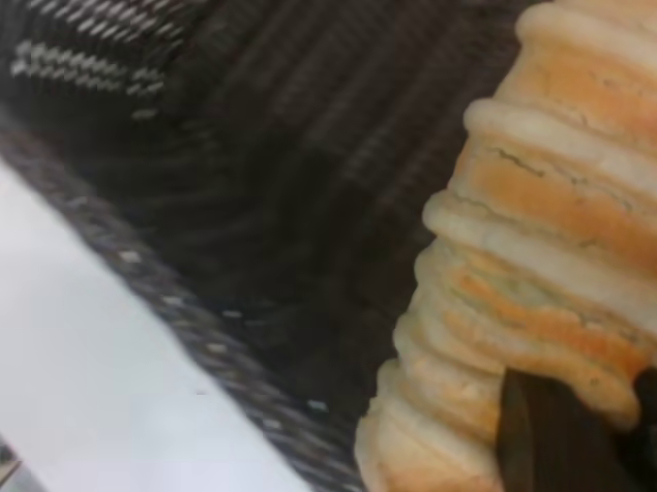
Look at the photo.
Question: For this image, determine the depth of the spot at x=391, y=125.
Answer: 27.4cm

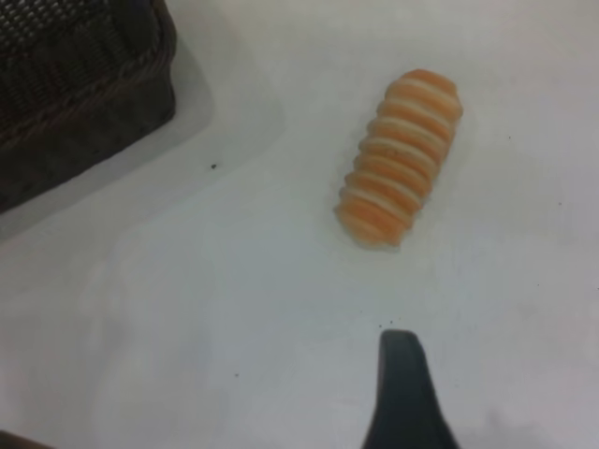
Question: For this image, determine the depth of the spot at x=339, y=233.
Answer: 45.3cm

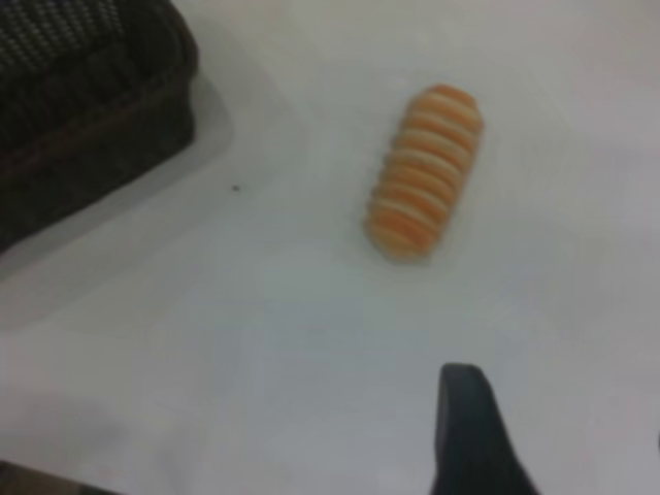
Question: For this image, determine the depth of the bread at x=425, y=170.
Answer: 46.4cm

